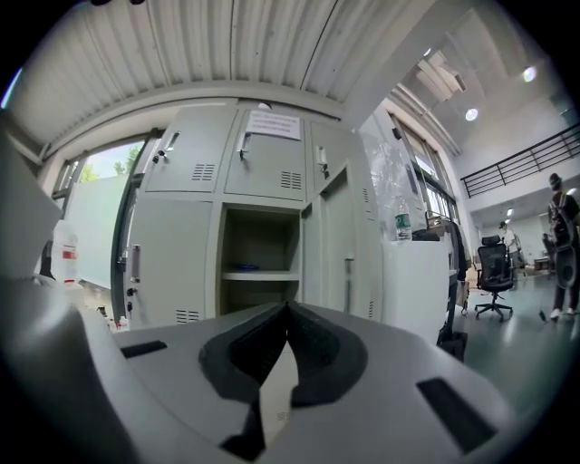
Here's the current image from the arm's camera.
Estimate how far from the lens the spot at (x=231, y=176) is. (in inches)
15.6 inches

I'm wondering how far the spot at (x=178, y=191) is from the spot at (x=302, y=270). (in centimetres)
45.2 centimetres

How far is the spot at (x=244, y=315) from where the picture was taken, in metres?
0.078 metres

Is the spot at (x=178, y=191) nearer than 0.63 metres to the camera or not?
yes

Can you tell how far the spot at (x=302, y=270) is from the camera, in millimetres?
390 millimetres

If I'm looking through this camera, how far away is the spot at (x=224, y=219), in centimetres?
38.6 centimetres

